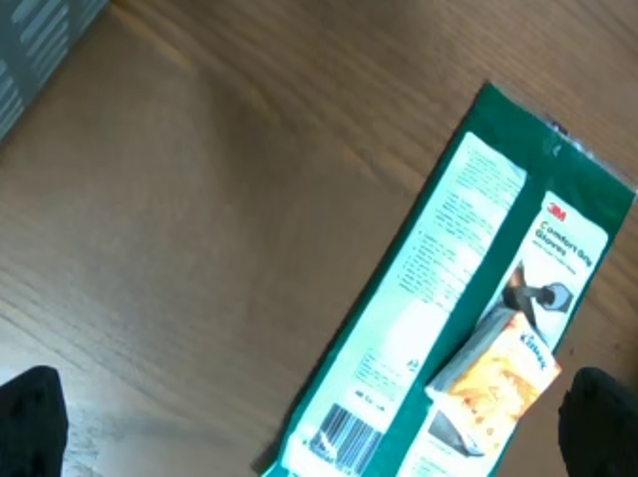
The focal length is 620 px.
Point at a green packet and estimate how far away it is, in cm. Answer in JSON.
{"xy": [521, 209], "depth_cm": 41.5}
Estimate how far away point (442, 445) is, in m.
0.377
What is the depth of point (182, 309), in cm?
35.8
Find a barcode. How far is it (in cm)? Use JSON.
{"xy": [343, 443], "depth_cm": 36.0}
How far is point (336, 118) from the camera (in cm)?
39.7
